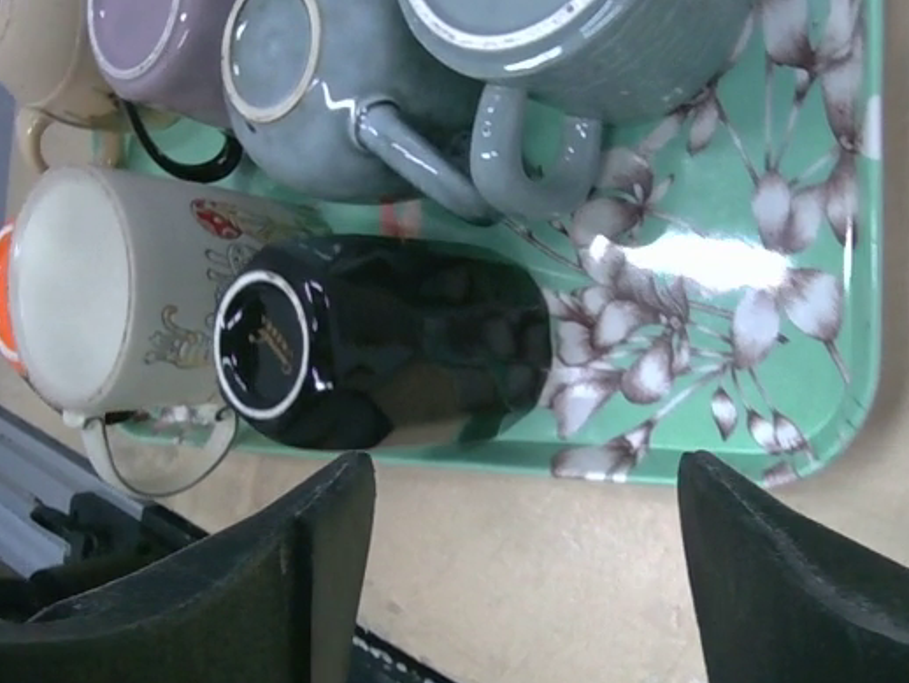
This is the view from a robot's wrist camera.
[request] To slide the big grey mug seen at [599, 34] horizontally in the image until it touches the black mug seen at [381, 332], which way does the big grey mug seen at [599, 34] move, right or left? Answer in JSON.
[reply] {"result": "left"}
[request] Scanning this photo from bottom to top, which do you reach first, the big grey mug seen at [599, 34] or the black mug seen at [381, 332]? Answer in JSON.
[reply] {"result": "the black mug"}
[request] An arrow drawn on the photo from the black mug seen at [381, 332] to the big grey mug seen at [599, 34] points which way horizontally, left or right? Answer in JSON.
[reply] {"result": "right"}
